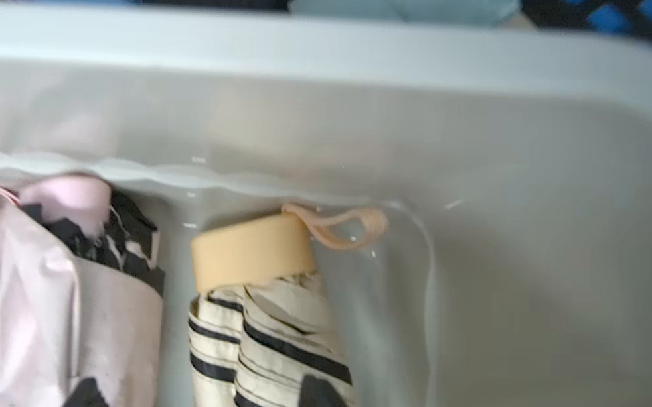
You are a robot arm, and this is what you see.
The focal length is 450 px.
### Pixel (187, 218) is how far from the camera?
20.3 centimetres

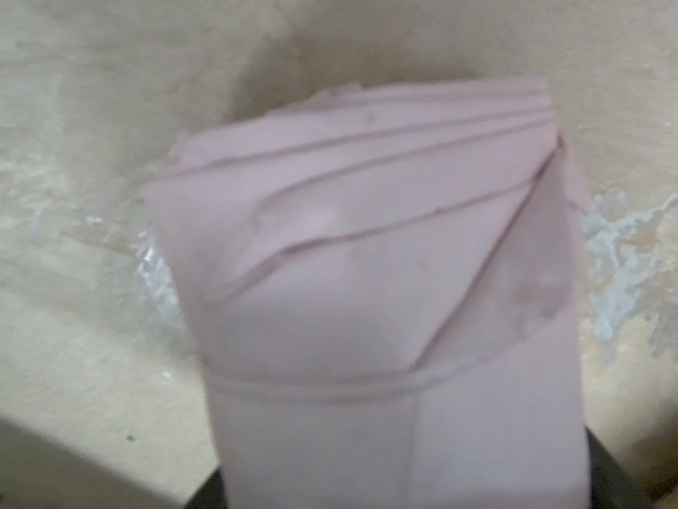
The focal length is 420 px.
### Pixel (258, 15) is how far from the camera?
7.8 centimetres

